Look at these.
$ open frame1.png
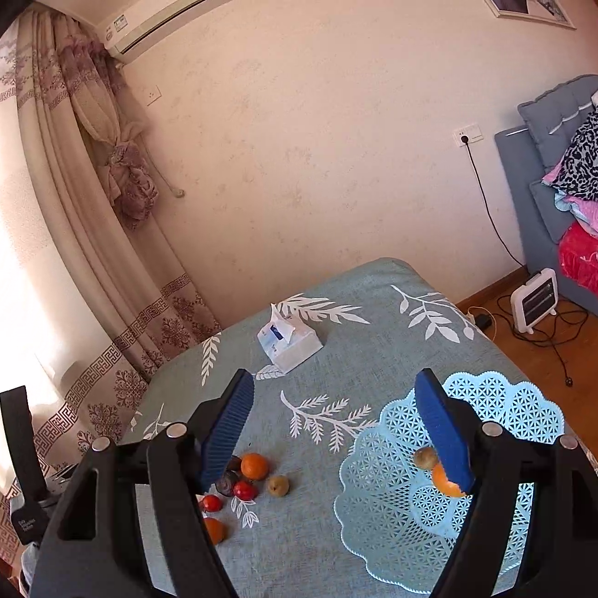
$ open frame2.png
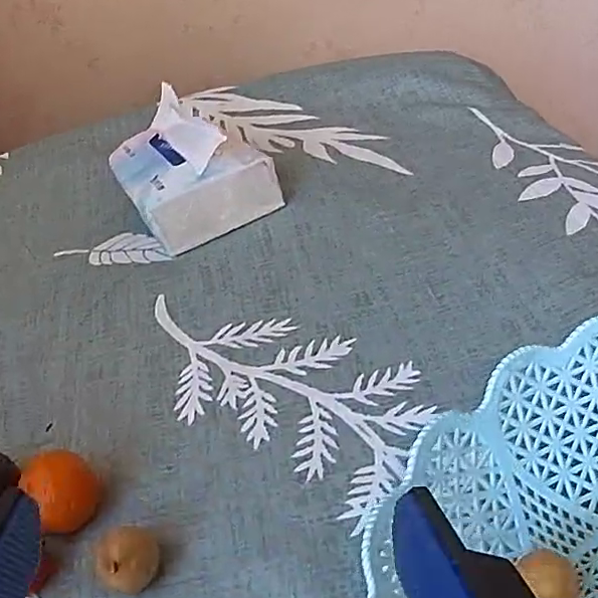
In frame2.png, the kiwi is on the left.
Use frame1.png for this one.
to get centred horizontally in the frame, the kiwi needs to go left.
